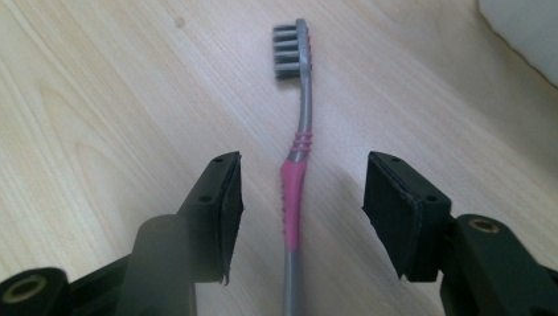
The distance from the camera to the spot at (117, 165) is 14.2 centimeters.
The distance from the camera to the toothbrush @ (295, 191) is 12.3 centimeters.
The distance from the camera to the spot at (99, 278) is 6.1 centimeters.
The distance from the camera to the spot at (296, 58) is 13.4 centimeters.
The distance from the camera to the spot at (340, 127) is 13.6 centimeters.
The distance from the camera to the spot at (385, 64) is 13.9 centimeters.
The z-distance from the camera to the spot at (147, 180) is 14.0 centimeters.
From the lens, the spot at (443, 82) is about 13.5 centimeters away.
